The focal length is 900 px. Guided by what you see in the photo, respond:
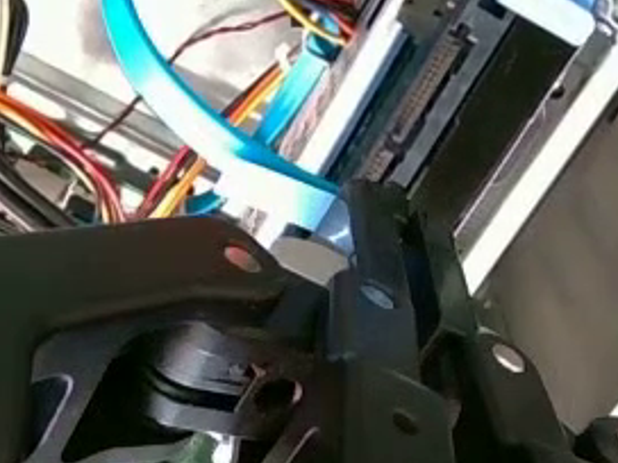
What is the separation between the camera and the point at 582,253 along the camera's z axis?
281 millimetres

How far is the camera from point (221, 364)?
11.0 centimetres

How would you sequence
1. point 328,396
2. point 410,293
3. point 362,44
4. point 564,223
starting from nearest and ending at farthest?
point 328,396 → point 410,293 → point 362,44 → point 564,223

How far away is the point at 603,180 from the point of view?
0.952ft

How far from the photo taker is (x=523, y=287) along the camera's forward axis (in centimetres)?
31.1

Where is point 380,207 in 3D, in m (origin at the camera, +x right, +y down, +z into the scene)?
(0.012, -0.004, 0.149)

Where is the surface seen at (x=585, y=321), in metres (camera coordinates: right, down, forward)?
(0.080, 0.026, 0.259)

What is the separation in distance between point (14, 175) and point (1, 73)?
2.9cm

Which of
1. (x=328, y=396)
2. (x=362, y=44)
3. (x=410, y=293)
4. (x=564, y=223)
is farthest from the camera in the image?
(x=564, y=223)

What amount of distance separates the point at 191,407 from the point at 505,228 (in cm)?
8.8

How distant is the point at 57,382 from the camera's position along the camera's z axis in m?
0.092

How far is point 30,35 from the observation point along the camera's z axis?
12.75 inches

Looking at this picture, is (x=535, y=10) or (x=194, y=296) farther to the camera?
(x=535, y=10)

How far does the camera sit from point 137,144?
337 millimetres

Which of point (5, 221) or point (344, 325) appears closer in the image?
point (344, 325)

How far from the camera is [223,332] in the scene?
107mm

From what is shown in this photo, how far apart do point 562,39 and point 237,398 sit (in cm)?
9.4

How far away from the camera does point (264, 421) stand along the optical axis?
0.360ft

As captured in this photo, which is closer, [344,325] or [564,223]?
[344,325]

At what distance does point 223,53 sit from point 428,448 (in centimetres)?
25.3

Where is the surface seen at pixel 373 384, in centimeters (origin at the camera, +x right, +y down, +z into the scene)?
(0.7, 1.6, 9.5)

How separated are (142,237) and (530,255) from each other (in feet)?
0.766

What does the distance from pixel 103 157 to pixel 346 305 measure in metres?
0.241
